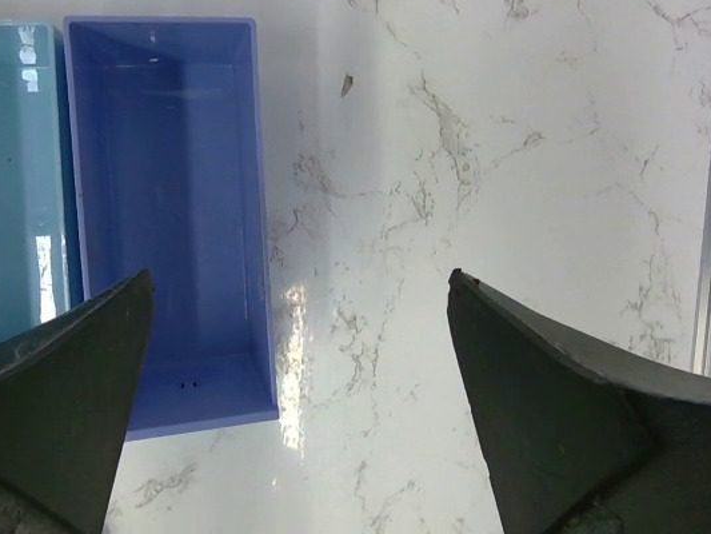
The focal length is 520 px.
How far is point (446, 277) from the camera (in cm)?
29.9
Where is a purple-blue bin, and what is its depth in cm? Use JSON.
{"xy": [162, 87], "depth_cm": 27.4}
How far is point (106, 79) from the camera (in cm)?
26.9
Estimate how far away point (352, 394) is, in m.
0.298
